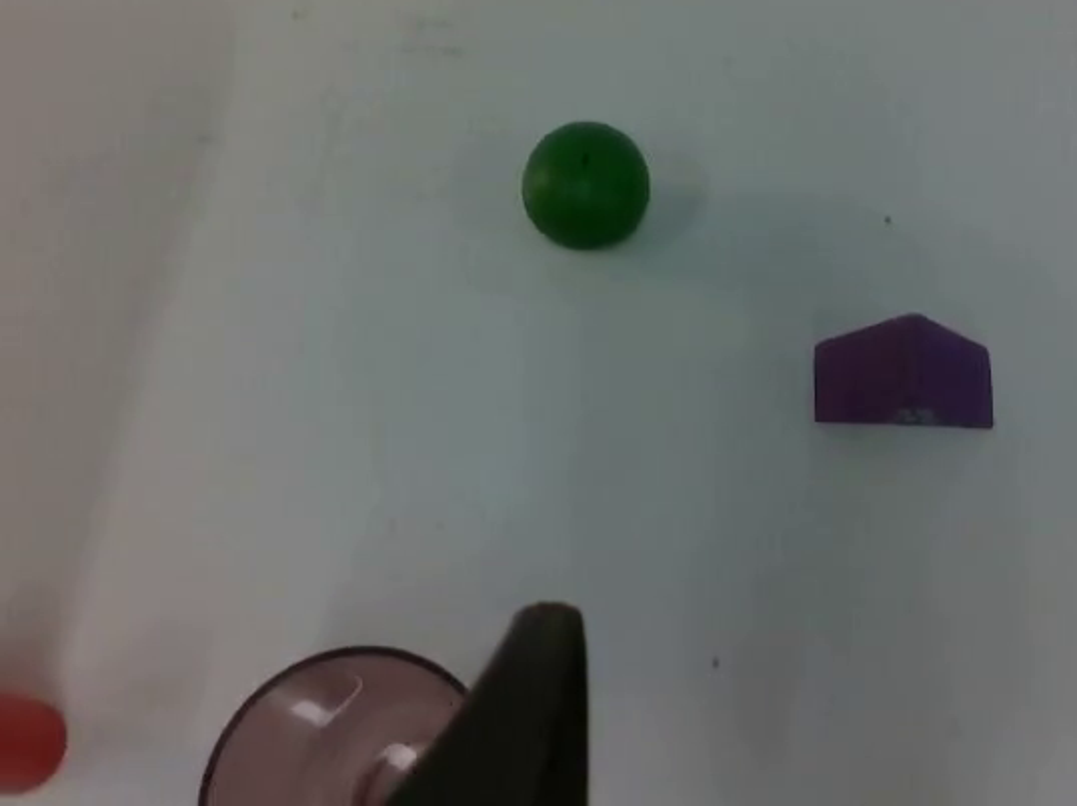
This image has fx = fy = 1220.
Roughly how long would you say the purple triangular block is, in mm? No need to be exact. 58
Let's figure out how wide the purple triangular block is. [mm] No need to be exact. 35
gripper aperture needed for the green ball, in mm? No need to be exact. 44
